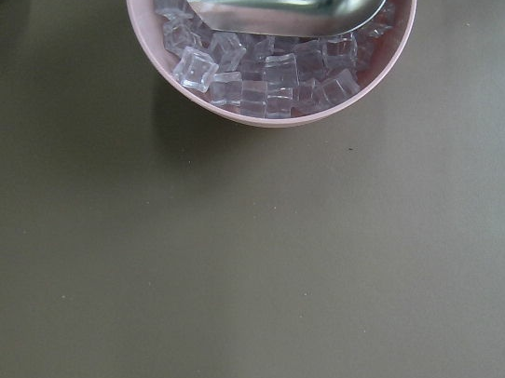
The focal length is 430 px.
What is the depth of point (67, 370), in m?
0.348
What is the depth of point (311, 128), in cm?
38.1
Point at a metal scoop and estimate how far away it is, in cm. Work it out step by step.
Pixel: (274, 5)
Edges: (190, 5), (381, 5)
Size in the image = 381 - 190 = 191 px
Actual size: about 13.5 cm
Distance = focal length * actual size / size in the image = 430 * 13.5 / 191 = 30.4 cm
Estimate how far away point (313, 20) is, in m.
0.301
